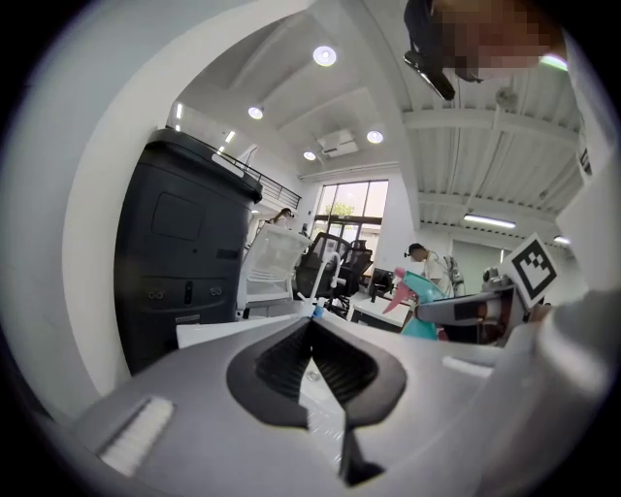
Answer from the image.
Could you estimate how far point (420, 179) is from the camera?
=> about 216.2 cm
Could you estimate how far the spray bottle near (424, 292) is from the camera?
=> about 17.3 cm
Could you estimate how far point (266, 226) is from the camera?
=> about 75.9 cm
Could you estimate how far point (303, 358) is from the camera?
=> about 9.4 cm
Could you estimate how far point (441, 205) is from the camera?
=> about 262.7 cm
